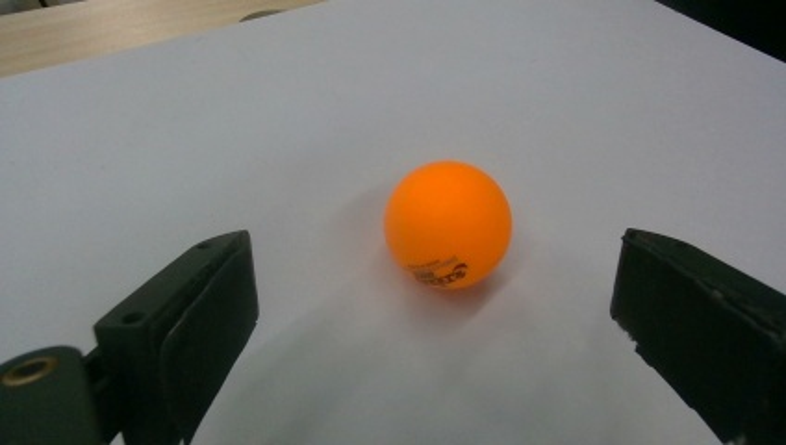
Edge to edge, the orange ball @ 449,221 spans thirty-six millimetres.
